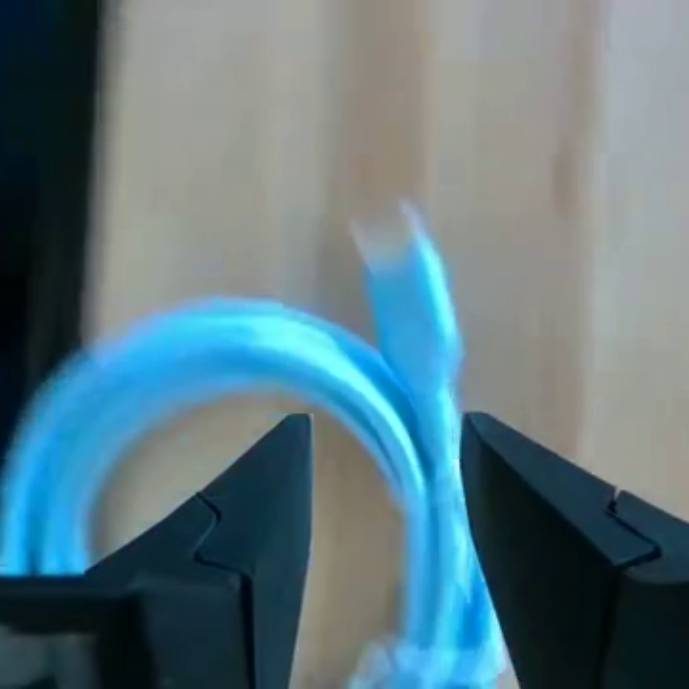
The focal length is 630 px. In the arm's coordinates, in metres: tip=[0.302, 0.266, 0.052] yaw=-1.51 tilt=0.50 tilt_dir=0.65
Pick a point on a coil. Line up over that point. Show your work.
Coil: pixel (427, 479)
Where the gripper would land: (438, 427)
Gap right in the image ≈ -0.003 m
Gap up in the image ≈ -0.012 m
Image right, in the arm's axes = (cos(yaw), sin(yaw)) = (cos(-1.51), sin(-1.51)) = (0.061, -0.998)
Image up, in the arm's axes = (-sin(yaw), cos(yaw)) = (0.998, 0.061)
Move = gap right · image right + gap up · image up = -0.003 · (0.061, -0.998) + (-0.012) · (0.998, 0.061) = (-0.012, 0.002) m
Target = tip + move = (0.302, 0.266) + (-0.012, 0.002) = (0.290, 0.268) m
Length of the move = √((-0.012)² + 0.002²) = 0.012 m
Lined up before the move (within 0.02 m)? 0.012 < 0.02, so yes
